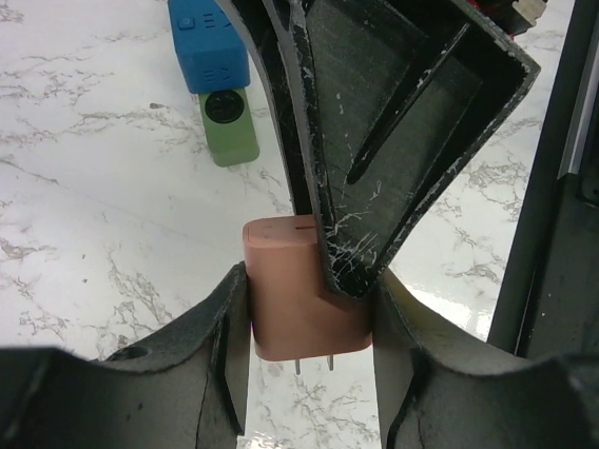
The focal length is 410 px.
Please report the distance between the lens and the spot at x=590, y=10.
Close to 48.1 cm.
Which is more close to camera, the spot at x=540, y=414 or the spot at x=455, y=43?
Pretty sure it's the spot at x=540, y=414.
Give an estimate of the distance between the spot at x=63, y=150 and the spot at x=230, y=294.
Straight line: 38.3 cm.
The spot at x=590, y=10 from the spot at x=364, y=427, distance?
I get 54.4 cm.
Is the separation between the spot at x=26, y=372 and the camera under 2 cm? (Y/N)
N
